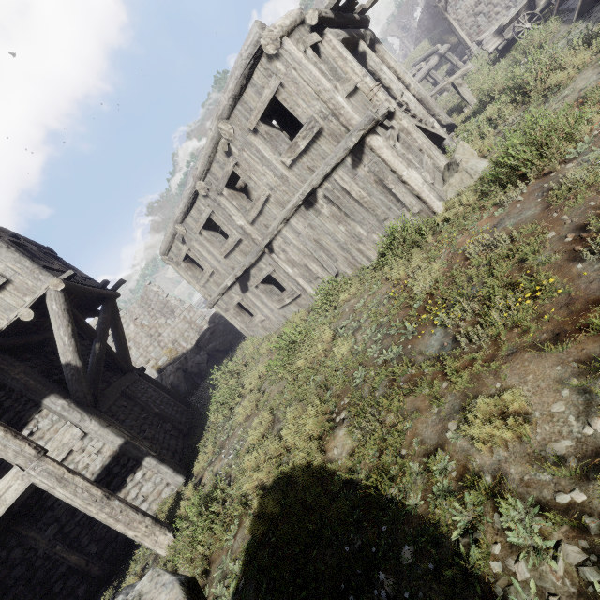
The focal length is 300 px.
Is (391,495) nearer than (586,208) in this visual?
Yes

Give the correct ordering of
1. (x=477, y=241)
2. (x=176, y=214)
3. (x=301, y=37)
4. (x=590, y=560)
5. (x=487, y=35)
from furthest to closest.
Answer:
(x=487, y=35)
(x=176, y=214)
(x=301, y=37)
(x=477, y=241)
(x=590, y=560)

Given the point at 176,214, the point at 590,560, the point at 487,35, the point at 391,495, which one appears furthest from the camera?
the point at 487,35

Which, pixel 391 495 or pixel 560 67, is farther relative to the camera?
pixel 560 67

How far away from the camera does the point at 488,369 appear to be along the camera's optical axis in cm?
312

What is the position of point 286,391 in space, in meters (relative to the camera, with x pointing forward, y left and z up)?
(6.86, 0.31, -2.09)

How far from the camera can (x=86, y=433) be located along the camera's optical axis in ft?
24.9

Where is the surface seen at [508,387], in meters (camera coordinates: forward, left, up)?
(2.80, -1.95, -0.82)

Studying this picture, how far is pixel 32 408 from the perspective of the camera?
731 centimetres

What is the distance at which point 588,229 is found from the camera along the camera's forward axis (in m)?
3.41

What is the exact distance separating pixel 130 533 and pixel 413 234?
844 centimetres

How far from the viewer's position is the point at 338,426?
4473 millimetres

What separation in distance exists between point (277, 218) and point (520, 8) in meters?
15.2

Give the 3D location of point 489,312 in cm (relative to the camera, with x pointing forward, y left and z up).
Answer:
(340, -215, -14)

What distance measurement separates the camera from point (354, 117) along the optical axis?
21.3ft

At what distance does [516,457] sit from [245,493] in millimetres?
4369

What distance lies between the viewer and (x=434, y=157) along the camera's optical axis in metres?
8.19

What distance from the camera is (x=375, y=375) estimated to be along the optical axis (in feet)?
15.2

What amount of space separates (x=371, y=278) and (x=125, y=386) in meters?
9.24

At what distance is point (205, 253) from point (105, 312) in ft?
13.7

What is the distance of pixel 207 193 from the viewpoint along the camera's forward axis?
31.0 feet

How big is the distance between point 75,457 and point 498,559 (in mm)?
9086

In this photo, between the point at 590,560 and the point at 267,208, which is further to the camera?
the point at 267,208
